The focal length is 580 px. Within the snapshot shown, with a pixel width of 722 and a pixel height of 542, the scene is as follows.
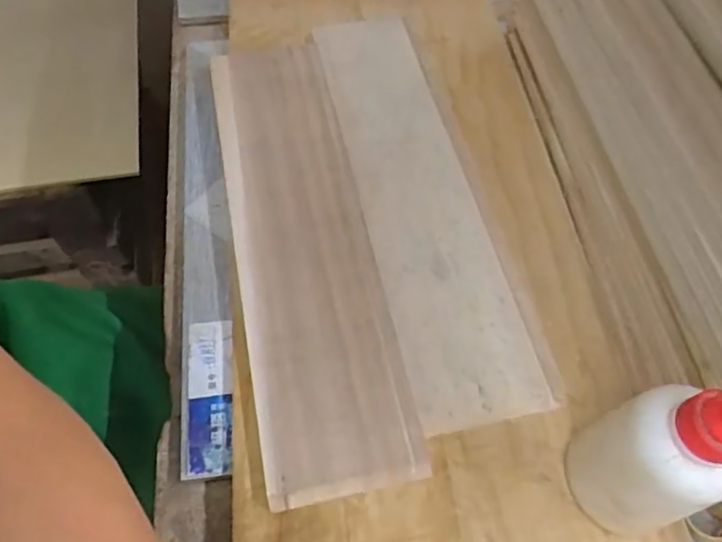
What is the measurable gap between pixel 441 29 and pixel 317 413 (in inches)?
14.84

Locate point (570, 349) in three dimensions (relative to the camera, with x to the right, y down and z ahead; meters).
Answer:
(0.139, 0.052, 0.386)

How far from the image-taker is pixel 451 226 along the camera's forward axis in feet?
1.374

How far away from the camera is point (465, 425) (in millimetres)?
357

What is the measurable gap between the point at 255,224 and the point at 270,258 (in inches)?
1.24

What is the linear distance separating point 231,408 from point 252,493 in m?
0.056

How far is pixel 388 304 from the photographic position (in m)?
0.392

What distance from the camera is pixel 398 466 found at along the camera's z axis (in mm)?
335

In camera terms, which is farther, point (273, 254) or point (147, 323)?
point (147, 323)

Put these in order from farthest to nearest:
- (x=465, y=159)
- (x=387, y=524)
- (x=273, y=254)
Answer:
(x=465, y=159), (x=273, y=254), (x=387, y=524)

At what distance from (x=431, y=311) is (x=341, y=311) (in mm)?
60

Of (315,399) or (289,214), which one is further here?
(289,214)

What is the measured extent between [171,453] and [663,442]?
0.906 feet

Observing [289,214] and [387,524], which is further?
[289,214]

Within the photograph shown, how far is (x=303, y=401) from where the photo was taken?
350 millimetres

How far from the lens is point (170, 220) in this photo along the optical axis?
45.7 cm

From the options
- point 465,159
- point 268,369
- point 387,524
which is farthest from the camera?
point 465,159

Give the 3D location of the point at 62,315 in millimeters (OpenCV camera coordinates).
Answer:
(-235, 35, 458)

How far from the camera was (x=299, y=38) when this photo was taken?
1.766 feet

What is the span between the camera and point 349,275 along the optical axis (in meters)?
0.404

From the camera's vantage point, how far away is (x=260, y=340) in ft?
1.214

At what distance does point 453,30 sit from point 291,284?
30.5 centimetres

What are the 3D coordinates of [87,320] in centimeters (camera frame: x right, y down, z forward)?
(-21.6, 3.9, 46.0)
